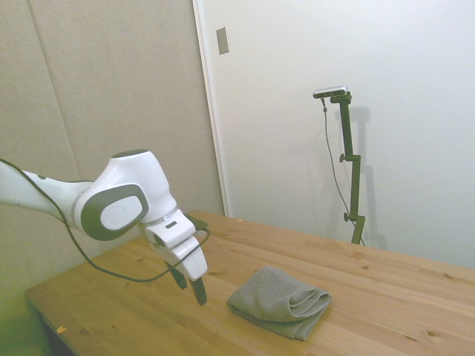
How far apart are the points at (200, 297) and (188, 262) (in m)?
0.128
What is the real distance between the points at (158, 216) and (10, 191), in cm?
23.6
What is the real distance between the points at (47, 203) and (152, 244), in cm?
23.3
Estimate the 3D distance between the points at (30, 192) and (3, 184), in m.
0.043
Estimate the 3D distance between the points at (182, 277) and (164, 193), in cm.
24.5
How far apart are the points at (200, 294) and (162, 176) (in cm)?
26.2
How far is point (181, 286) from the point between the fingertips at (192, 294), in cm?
4.0
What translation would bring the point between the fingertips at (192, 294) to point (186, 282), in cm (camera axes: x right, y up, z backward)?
-1.9, 1.3, -3.4
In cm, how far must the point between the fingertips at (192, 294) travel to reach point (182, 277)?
4.7
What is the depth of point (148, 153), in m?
0.546
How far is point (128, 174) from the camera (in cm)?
51.0
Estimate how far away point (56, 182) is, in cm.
53.4
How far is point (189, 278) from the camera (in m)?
0.585
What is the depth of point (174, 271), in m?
0.675
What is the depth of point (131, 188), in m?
0.500
